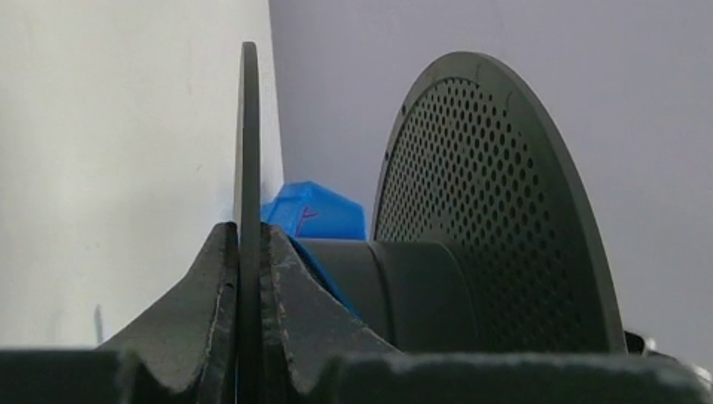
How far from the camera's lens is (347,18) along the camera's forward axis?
85.3 cm

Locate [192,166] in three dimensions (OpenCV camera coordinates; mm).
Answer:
(-142, -31, 545)

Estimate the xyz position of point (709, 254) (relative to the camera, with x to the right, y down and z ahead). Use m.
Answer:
(0.417, 0.060, 0.840)

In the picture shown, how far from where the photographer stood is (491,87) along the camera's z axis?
0.608 feet

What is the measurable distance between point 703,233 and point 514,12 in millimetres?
347

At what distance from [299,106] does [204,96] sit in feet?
1.002

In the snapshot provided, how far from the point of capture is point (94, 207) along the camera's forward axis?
0.382 meters

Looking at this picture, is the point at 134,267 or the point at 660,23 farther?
the point at 660,23

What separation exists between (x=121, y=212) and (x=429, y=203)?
0.268 meters

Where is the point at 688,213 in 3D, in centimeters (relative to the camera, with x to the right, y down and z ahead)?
(39.3, 1.2, 83.6)

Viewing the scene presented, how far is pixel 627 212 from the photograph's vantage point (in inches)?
33.26

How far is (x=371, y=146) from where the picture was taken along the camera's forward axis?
0.874m

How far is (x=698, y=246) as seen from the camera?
0.840m

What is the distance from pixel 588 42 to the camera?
0.821 m

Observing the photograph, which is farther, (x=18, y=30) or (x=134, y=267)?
(x=134, y=267)

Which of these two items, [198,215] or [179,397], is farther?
[198,215]

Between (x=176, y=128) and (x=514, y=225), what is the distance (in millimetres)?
399

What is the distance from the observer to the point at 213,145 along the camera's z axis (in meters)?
0.598

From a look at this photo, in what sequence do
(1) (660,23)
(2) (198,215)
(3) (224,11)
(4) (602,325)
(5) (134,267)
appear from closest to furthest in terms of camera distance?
1. (4) (602,325)
2. (5) (134,267)
3. (2) (198,215)
4. (3) (224,11)
5. (1) (660,23)

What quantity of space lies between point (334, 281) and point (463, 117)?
2.51 inches

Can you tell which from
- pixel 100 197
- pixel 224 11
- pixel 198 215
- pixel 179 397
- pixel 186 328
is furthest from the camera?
pixel 224 11

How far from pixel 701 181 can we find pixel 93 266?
0.726m

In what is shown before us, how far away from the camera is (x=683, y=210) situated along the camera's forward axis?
0.836 metres
